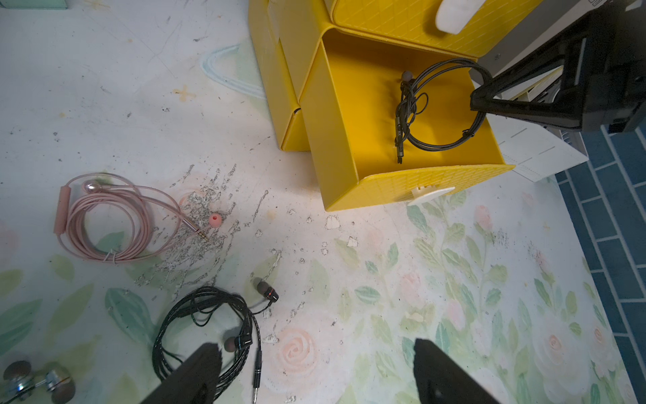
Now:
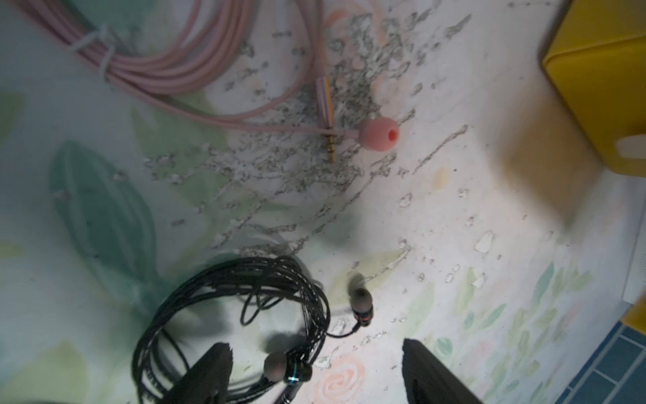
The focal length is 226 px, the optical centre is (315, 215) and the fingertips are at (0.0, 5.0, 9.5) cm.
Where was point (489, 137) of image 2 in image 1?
[284, 185]
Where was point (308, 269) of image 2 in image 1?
[225, 289]
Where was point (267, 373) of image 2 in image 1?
[228, 351]
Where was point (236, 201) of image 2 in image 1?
[174, 277]
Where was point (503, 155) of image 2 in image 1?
[300, 185]
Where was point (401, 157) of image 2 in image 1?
[241, 220]
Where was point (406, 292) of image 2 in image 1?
[299, 273]
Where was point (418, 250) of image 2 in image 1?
[286, 249]
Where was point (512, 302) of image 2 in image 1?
[400, 239]
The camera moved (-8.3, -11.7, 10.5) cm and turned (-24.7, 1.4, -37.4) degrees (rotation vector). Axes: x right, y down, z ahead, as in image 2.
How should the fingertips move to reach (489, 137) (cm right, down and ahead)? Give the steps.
Same point in image 1: (284, 185)
Lens distortion: small
Corrected for the turn = (284, 185) rotated by (24.7, -1.4, 37.4) degrees = (337, 62)
Disparity in x = 337 - 489 = -152 px
Pixels from centre = 337 - 315 = 22 px
Depth = (focal length * move right - pixels from centre * move ahead) / disparity = (226 * (-8.3) - 22 * 10.5) / (-152) = (-1875.8 - 231) / (-152) = -2106.8 / (-152) = 13.9 cm
Right of the camera: about 10.7 cm
Down from the camera: about -4.5 cm
From the fingertips = (right, down, depth) - fingertips = (10.7, -4.5, 13.9) - (0.0, 5.0, 9.5) = (10.7, -9.5, 4.4) cm
If I closed now, would that point be between the fingertips? no
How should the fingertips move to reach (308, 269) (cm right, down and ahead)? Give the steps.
Same point in image 1: (225, 289)
Lens distortion: small
Corrected for the turn = (225, 289) rotated by (24.7, -1.4, 37.4) degrees = (222, 123)
Disparity in y = 123 - 269 = -146 px
Pixels from centre = 123 - 215 = -92 px
Depth = (focal length * move down - pixels from centre * move ahead) / disparity = (226 * (-11.7) - (-92) * 10.5) / (-146) = (-2644.2 - (-966)) / (-146) = -1678.2 / (-146) = 11.5 cm
Right of the camera: about -0.4 cm
Down from the camera: about 2.5 cm
From the fingertips = (right, down, depth) - fingertips = (-0.4, 2.5, 11.5) - (0.0, 5.0, 9.5) = (-0.4, -2.5, 2.0) cm
If I closed now, would that point be between the fingertips? no
